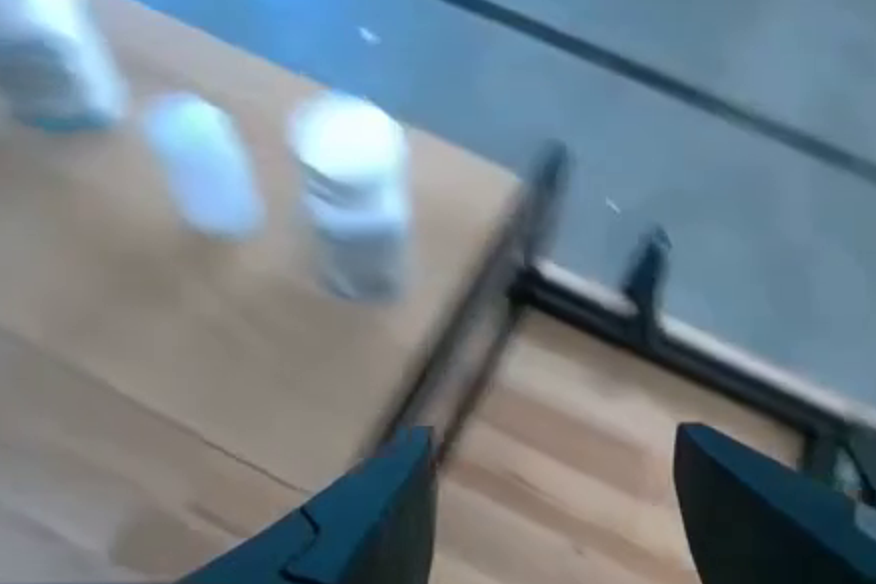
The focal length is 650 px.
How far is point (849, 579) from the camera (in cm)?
6.2
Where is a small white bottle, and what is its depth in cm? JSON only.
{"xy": [193, 135], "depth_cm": 26.5}
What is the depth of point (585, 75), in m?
1.810
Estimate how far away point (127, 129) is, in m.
0.330
